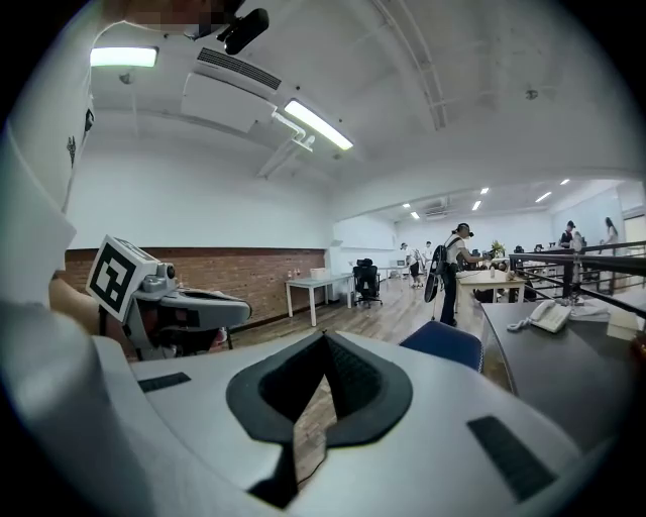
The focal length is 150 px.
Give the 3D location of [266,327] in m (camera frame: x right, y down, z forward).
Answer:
(-1.043, 1.273, 2.520)

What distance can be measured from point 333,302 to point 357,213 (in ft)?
7.580

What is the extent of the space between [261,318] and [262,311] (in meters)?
0.136

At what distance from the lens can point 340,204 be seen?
365.9 cm

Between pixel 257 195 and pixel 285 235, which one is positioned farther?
pixel 285 235

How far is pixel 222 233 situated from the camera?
2.155 metres

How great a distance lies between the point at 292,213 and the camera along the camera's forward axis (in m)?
3.142

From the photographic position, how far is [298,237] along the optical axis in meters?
3.234

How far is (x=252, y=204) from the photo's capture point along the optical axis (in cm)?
252.9

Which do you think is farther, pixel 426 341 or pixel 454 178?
pixel 454 178

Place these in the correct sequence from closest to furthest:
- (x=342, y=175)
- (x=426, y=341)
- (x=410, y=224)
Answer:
(x=426, y=341) < (x=342, y=175) < (x=410, y=224)

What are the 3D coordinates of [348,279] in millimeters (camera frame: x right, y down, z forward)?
(537, 491, 3366)

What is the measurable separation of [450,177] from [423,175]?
1.653 ft

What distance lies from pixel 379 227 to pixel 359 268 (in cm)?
350.4

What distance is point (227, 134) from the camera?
1814mm

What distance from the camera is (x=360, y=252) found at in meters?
5.185

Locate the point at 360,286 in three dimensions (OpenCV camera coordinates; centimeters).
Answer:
(83.3, 66.9, 343.2)

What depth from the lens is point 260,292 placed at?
267.7 centimetres

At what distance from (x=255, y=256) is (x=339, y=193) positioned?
8.187 ft

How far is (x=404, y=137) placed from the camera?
244.2cm

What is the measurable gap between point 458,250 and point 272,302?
10.654 feet

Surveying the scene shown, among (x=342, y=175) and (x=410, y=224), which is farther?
(x=410, y=224)

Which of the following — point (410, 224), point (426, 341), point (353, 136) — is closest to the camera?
point (426, 341)
